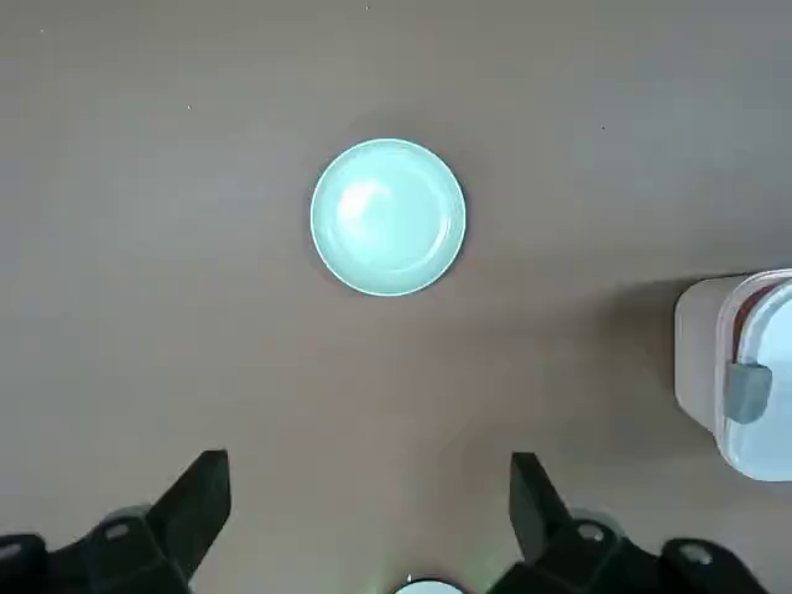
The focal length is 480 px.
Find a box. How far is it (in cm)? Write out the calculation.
Location: (705, 373)
Edge pixels: (732, 276), (732, 468)
Size in pixels = 468 − 276 = 192 px
Physical size ≈ 22.4 cm
Depth = focal length × physical size ÷ size in pixels = 480 × 22.4 ÷ 192 = 56.0 cm
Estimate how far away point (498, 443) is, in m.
0.69
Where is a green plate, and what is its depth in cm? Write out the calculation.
Location: (387, 215)
Edge pixels: (388, 139), (388, 296)
Size in pixels = 296 − 139 = 157 px
Physical size ≈ 20.0 cm
Depth = focal length × physical size ÷ size in pixels = 480 × 20.0 ÷ 157 = 61.1 cm
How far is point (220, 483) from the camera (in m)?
0.14
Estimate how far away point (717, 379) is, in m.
0.54
